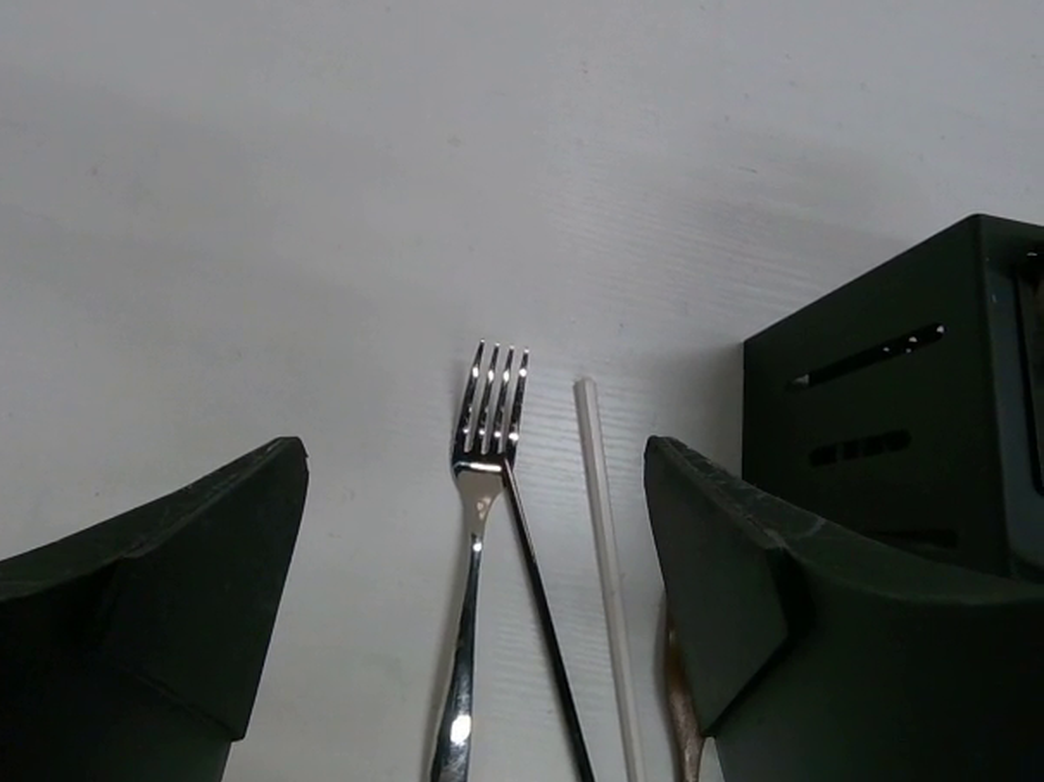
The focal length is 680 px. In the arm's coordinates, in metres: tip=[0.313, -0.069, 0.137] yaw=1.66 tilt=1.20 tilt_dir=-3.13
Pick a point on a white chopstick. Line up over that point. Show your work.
White chopstick: pixel (585, 387)
Spot straight below the gripper: (421, 513)
Error right in the image ≈ 0.069 m
Error up in the image ≈ 0.055 m
Image right, in the arm's axes = (cos(yaw), sin(yaw)) = (cos(1.66), sin(1.66)) = (-0.089, 0.996)
Image up, in the arm's axes = (-sin(yaw), cos(yaw)) = (-0.996, -0.089)
Move = error right × image right + error up × image up = 0.069 × (-0.089, 0.996) + 0.055 × (-0.996, -0.089) = (-0.061, 0.064) m
New position = tip + move = (0.313, -0.069) + (-0.061, 0.064) = (0.252, -0.005) m
Distance to move = √((-0.061)² + 0.064²) = 0.088 m
Lined up already (within 0.02 m)? 0.088 ≥ 0.02, so no
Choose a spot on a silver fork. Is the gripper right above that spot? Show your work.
Silver fork: pixel (482, 451)
Spot straight below the gripper: (421, 513)
Error right in the image ≈ 0.024 m
Error up in the image ≈ 0.026 m
Image right, in the arm's axes = (cos(yaw), sin(yaw)) = (cos(1.66), sin(1.66)) = (-0.089, 0.996)
Image up, in the arm's axes = (-sin(yaw), cos(yaw)) = (-0.996, -0.089)
Move = error right × image right + error up × image up = 0.024 × (-0.089, 0.996) + 0.026 × (-0.996, -0.089) = (-0.028, 0.022) m
New position = tip + move = (0.313, -0.069) + (-0.028, 0.022) = (0.285, -0.047) m
Distance to move = √((-0.028)² + 0.022²) = 0.036 m
Lined up (within 0.02 m)? 0.036 ≥ 0.02, so no
